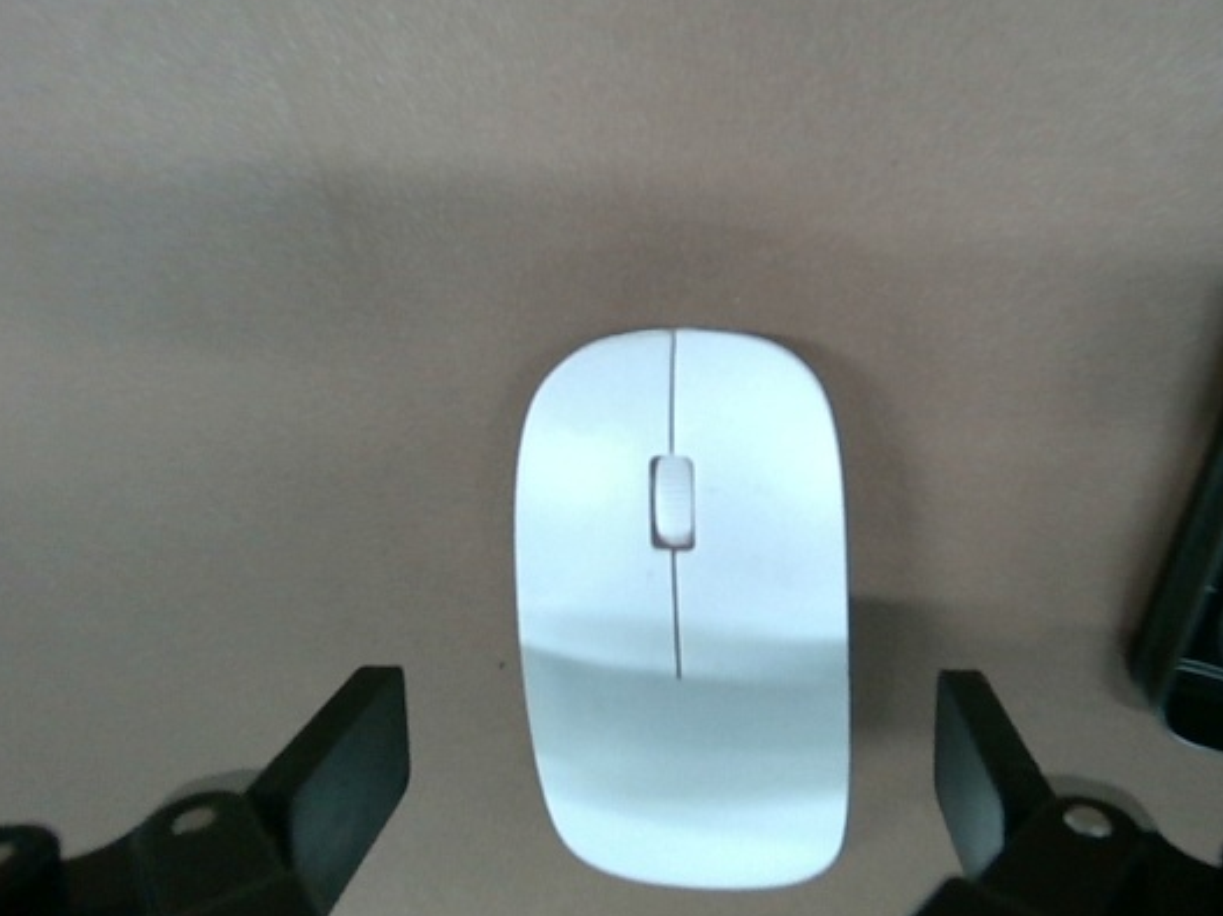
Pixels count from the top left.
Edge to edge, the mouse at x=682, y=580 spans 5.5 cm.
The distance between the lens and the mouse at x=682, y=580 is 14.5 cm.
